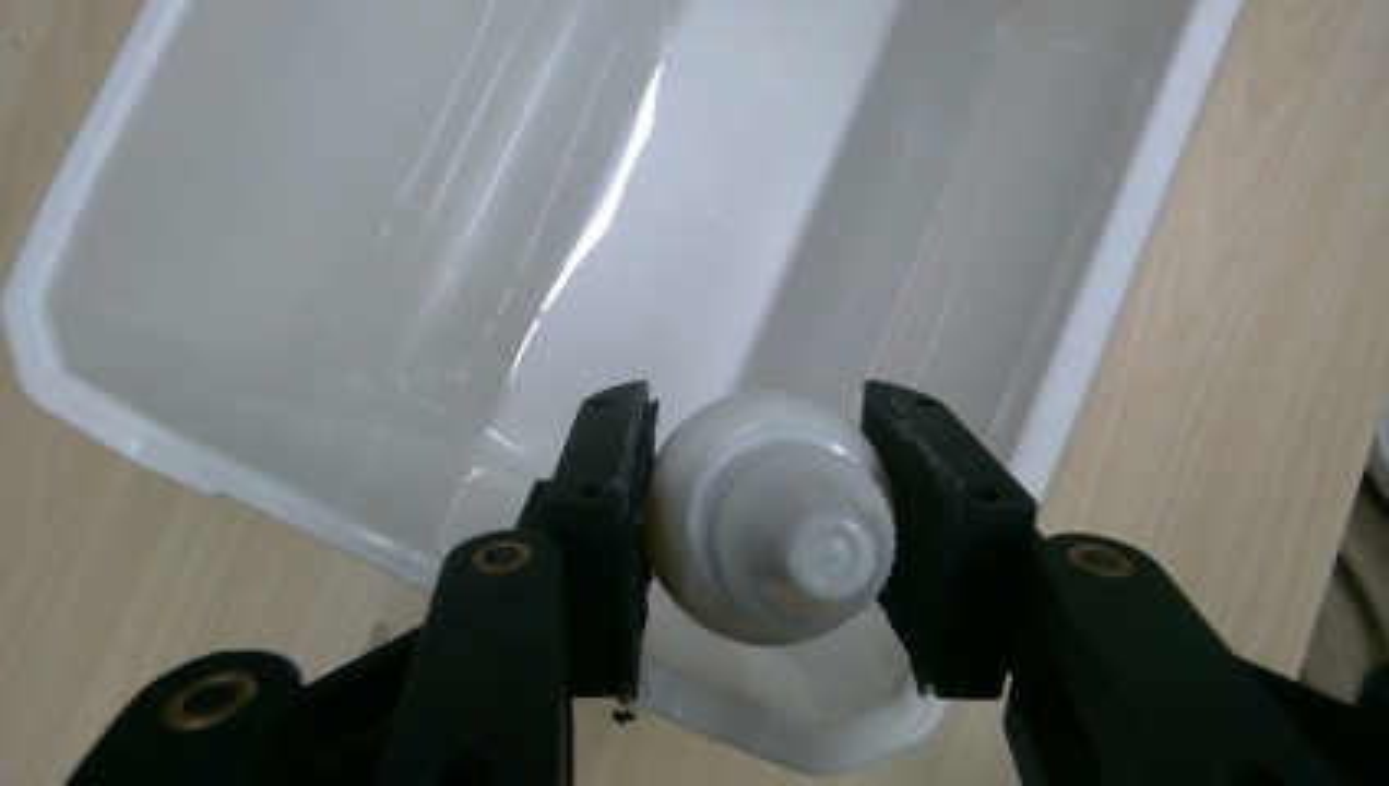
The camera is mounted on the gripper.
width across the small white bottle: 1.1 inches
